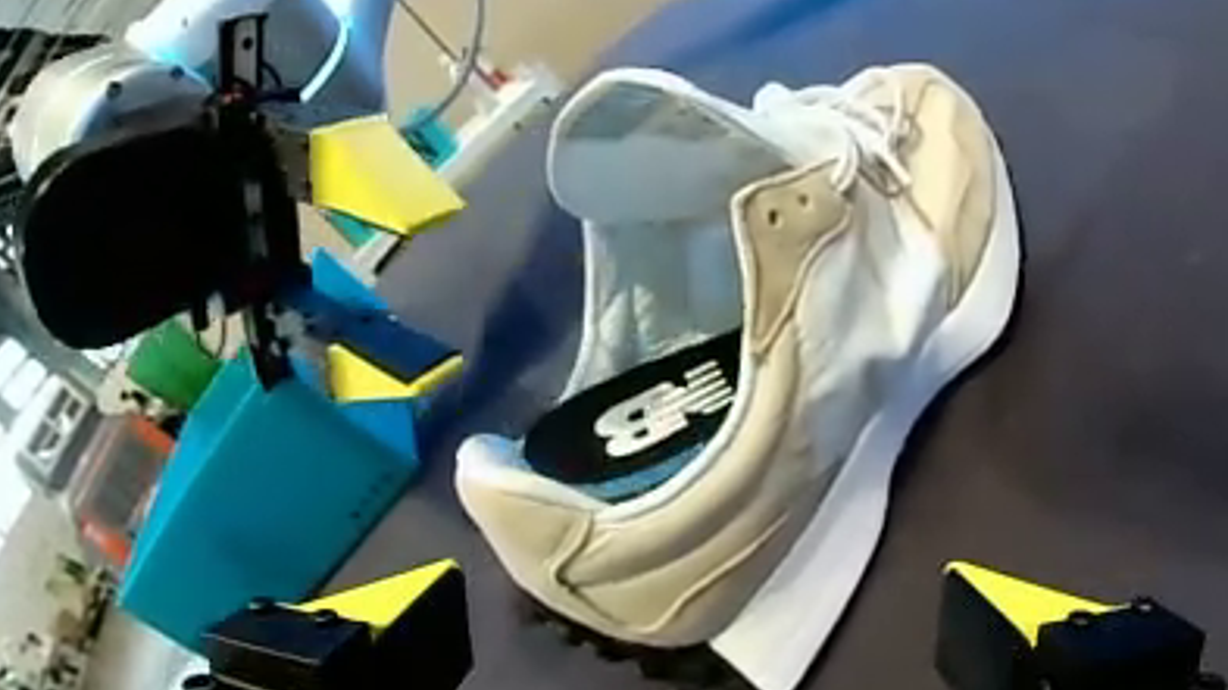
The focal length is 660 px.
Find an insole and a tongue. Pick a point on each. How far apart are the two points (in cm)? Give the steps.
Insole: at (626, 432), depth ≈ 19.5 cm
Tongue: at (645, 151), depth ≈ 19.8 cm
Difference across the image ≈ 8.6 cm
Depth difference = 19.8 - 19.5 = 0.3 cm
Distance = √(difference across the image² + depth difference²) = √(8.6² + 0.3²) = 8.6 cm
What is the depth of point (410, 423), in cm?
51.4
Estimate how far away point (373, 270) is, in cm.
170.0
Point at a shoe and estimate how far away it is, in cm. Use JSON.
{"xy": [798, 248], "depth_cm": 18.1}
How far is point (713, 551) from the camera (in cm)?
17.2
